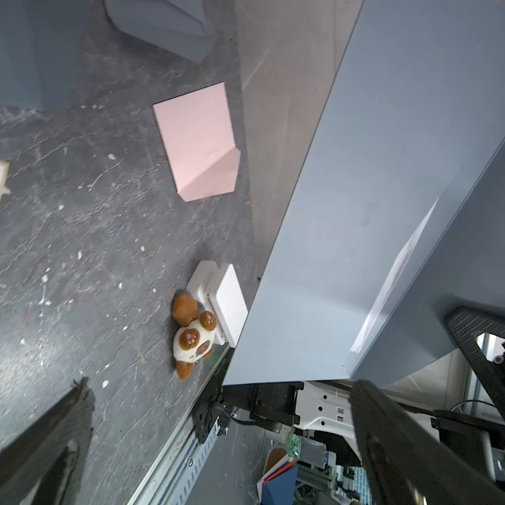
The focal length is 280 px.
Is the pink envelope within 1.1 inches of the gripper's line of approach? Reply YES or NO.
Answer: NO
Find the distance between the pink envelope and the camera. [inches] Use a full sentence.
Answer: The pink envelope sits 17.1 inches from the camera.
